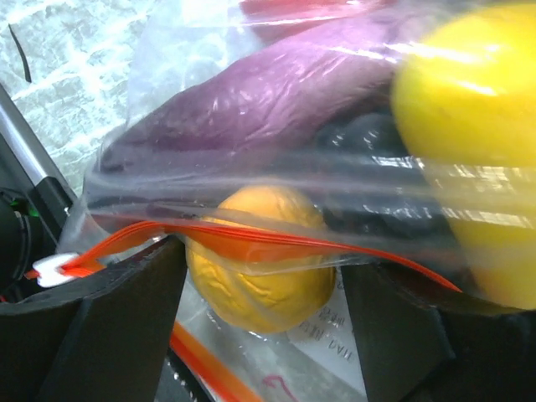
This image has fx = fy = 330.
Query: The yellow lemon at (265, 303): nearer than 10 millimetres to the end effector's fingertips?
A: No B: Yes
Result: A
